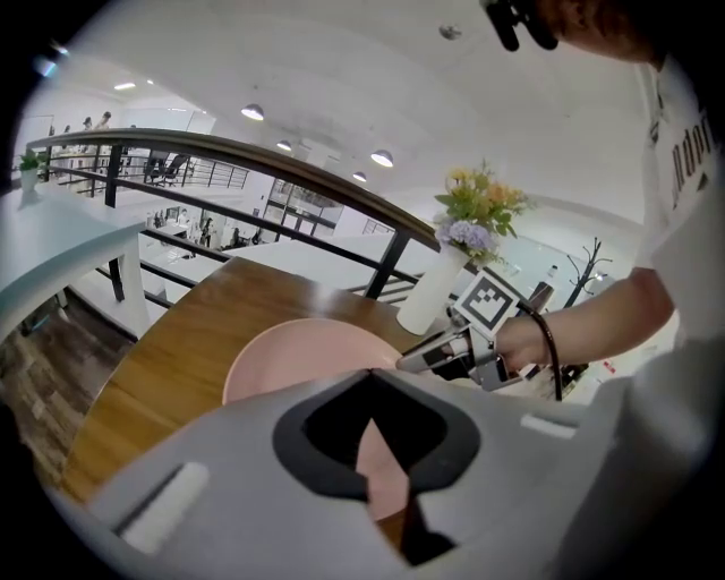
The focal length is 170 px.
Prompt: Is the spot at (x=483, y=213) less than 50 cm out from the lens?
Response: Yep

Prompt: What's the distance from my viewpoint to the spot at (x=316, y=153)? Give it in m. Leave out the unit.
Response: 4.808

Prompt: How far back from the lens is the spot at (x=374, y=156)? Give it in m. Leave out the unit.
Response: 3.140

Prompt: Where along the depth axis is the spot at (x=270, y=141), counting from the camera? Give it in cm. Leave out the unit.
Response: 433.2

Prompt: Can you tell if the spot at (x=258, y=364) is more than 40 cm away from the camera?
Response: Nope

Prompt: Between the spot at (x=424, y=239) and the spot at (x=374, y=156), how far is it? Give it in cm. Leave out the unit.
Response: 359.3

